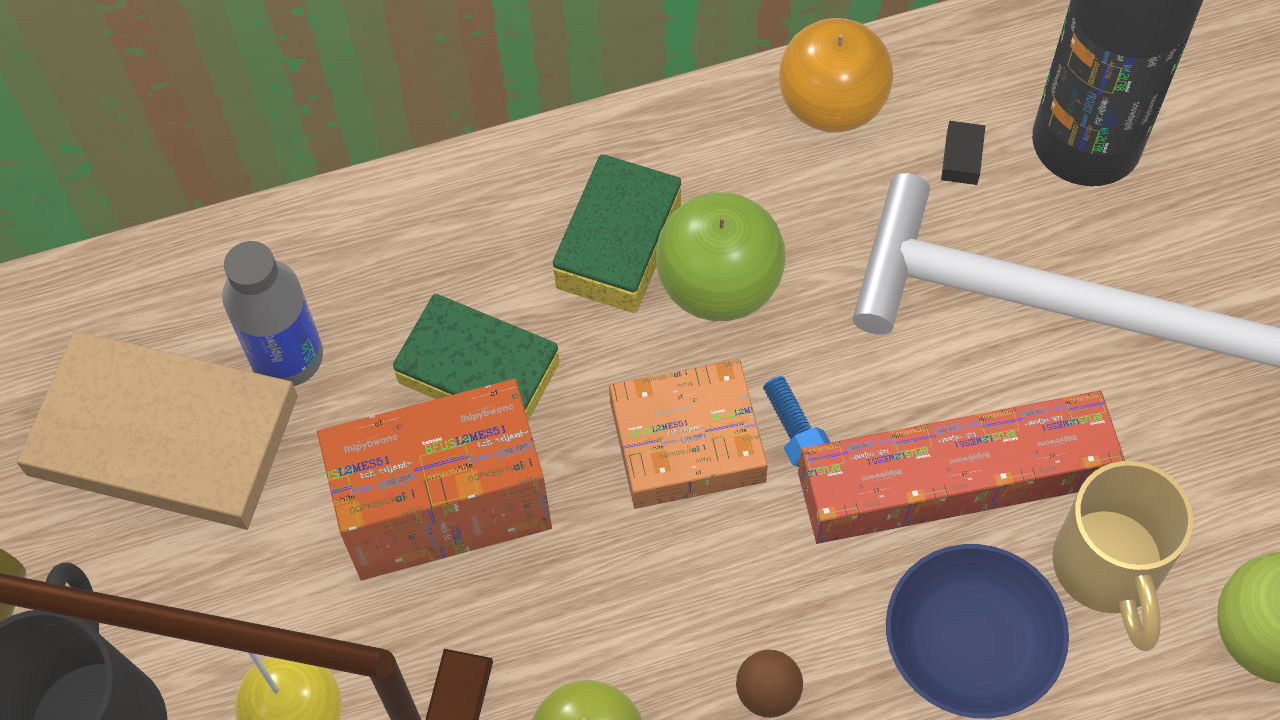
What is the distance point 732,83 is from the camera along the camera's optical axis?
4.467ft

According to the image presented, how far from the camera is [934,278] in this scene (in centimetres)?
127.3

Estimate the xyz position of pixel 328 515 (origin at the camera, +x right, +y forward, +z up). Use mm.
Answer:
(-197, 1223, -98)

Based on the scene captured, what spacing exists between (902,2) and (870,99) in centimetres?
48.9

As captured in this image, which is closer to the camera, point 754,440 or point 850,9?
point 754,440

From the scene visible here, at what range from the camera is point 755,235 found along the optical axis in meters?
1.223

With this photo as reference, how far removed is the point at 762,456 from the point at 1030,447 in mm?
164

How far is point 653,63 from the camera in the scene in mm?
1713

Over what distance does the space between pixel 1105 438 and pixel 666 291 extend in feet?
0.954

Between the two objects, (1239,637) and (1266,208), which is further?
(1266,208)

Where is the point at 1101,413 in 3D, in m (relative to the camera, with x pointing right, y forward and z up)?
(0.286, 1.201, -0.033)

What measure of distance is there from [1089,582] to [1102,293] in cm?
20.3

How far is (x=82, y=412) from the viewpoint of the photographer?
1232 millimetres

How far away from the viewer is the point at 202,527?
1221 mm

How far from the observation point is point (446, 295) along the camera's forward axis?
1291 millimetres

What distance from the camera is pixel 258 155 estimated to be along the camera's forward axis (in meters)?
1.648

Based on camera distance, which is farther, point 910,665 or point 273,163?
point 273,163
